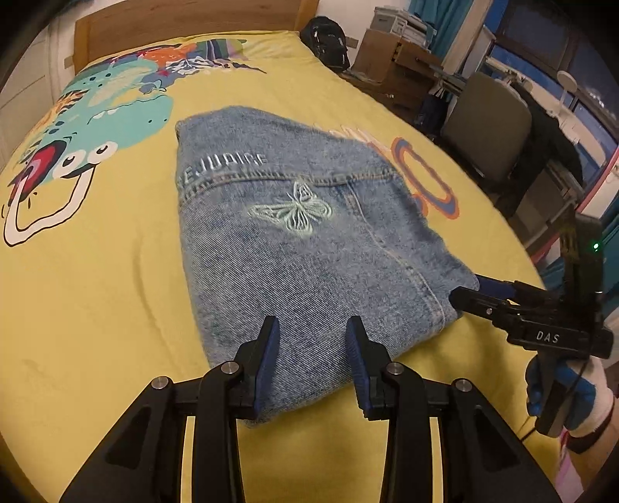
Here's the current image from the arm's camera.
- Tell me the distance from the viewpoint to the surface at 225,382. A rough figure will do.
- Around 0.07 m.
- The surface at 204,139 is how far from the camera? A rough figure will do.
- Somewhere near 0.21 m.
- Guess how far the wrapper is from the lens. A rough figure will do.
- I'd need a view that shows the wrapper, and this one doesn't.
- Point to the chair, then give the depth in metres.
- 487,124, 0.69 m
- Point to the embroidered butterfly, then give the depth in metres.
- 293,211, 0.18 m
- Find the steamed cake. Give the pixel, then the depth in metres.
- I can't find the steamed cake in this picture.
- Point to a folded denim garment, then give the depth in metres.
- 309,240, 0.16 m
